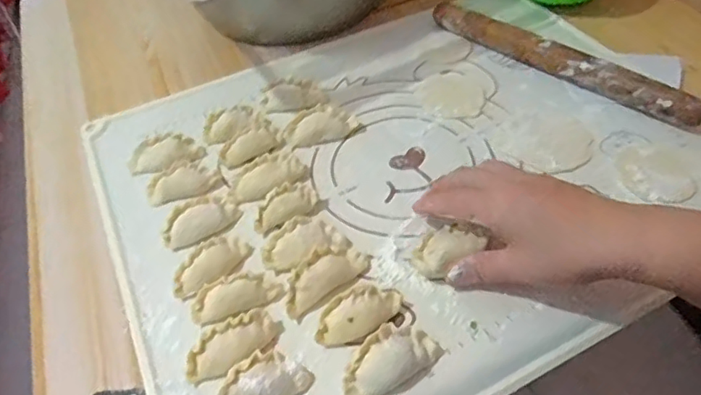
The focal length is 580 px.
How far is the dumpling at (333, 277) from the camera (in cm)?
40.6
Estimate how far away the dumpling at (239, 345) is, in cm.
37.3
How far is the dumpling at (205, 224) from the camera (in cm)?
44.8
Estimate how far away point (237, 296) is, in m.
0.389
